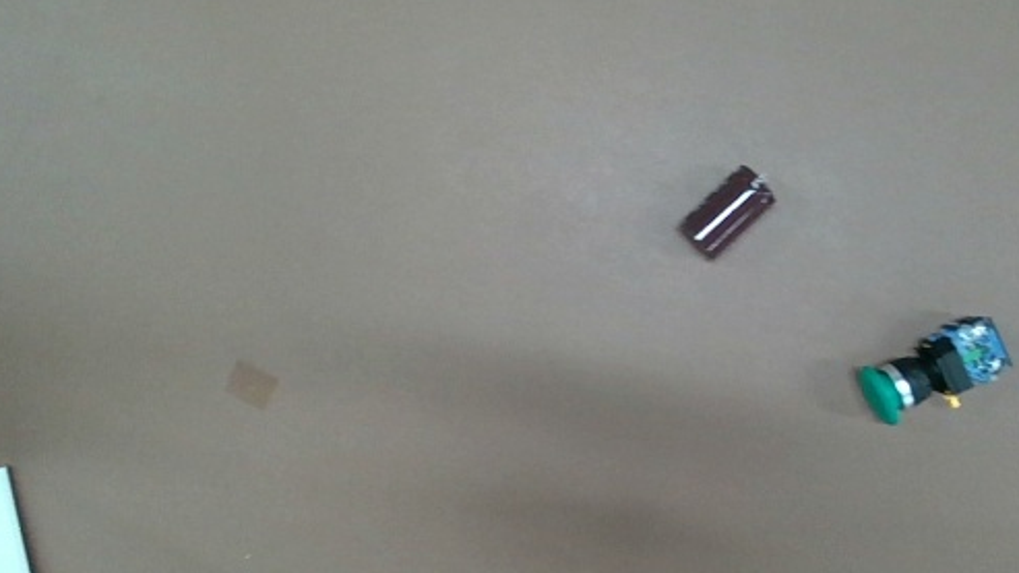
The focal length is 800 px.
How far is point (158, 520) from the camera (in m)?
0.530
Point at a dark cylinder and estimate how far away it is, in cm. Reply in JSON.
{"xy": [726, 214], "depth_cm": 45.6}
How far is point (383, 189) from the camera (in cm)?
49.5
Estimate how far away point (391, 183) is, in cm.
49.4
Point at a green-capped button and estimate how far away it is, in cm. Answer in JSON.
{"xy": [927, 375], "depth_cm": 46.3}
